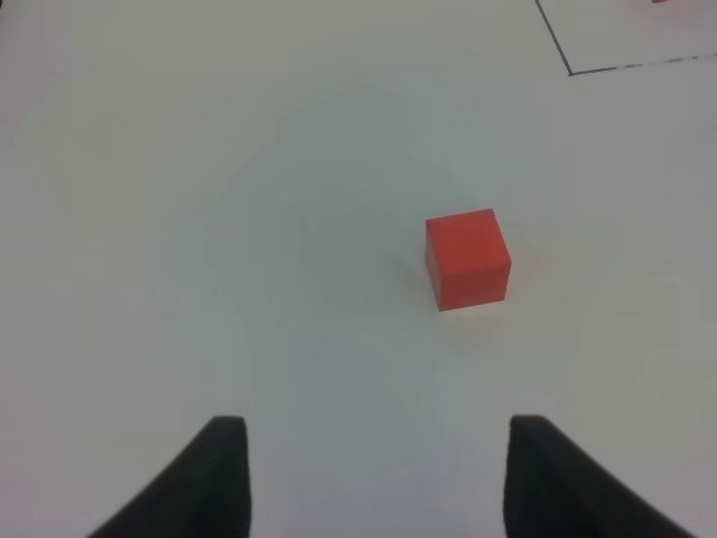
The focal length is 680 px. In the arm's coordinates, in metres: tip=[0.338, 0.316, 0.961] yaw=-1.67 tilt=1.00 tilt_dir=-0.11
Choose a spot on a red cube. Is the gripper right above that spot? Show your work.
Red cube: pixel (467, 258)
Going straight down, the gripper lands: below the picture
Error right in the picture ≈ 0.056 m
Error up in the picture ≈ 0.165 m
Picture right, in the arm's axes = (cos(yaw), sin(yaw)) = (cos(-1.67), sin(-1.67)) = (-0.099, -0.995)
Picture up, in the arm's axes = (-sin(yaw), cos(yaw)) = (0.995, -0.099)
Move = error right × picture right + error up × picture up = 0.056 × (-0.099, -0.995) + 0.165 × (0.995, -0.099) = (0.159, -0.072) m
Goal = tip + move = (0.338, 0.316) + (0.159, -0.072) = (0.497, 0.244) m
Distance to move = √(0.159² + (-0.072)²) = 0.175 m
Lined up (within 0.02 m)? 0.175 ≥ 0.02, so no
